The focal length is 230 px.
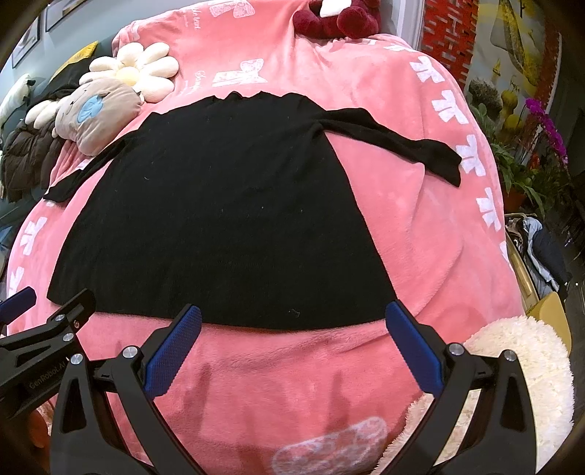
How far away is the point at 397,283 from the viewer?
198 millimetres

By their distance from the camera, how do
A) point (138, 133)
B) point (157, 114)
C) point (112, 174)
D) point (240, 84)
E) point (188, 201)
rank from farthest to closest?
point (240, 84) > point (157, 114) > point (138, 133) > point (112, 174) > point (188, 201)

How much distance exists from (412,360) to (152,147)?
43.7 centimetres

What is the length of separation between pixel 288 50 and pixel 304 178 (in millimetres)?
911

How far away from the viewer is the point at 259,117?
377 mm

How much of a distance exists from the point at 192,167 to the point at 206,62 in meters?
0.904

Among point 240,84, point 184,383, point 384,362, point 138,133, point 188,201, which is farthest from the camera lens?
point 240,84

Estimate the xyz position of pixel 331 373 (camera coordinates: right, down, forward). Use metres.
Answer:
(0.031, 0.108, 0.152)

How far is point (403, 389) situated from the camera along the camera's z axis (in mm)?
144

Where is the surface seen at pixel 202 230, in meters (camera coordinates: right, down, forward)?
(-0.091, -0.007, 0.213)

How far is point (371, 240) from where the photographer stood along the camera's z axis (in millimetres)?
218

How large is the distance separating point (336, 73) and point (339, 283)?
75.3 centimetres

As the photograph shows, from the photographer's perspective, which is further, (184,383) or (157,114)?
(157,114)

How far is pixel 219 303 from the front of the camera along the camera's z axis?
17.3 cm

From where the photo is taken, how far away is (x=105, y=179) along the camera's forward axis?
0.880ft

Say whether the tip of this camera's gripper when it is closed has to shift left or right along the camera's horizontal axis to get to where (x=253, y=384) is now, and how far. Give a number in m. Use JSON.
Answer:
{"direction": "left", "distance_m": 0.031}

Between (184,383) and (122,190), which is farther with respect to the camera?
(122,190)

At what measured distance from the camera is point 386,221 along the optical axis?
242 millimetres

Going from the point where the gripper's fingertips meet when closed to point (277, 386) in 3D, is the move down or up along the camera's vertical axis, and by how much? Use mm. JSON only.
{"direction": "down", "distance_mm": 78}

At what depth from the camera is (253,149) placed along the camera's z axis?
0.298m

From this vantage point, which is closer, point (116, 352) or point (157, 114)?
point (116, 352)

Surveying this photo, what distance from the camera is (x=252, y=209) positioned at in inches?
9.06

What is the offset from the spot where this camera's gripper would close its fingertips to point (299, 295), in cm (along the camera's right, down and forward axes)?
(0.5, 1.2, 5.2)

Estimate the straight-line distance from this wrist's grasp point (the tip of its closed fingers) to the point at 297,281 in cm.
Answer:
5.9

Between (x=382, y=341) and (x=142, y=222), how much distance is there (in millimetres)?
277

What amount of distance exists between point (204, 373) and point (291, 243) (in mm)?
140

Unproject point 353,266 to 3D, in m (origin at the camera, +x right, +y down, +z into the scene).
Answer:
(0.056, 0.027, 0.200)
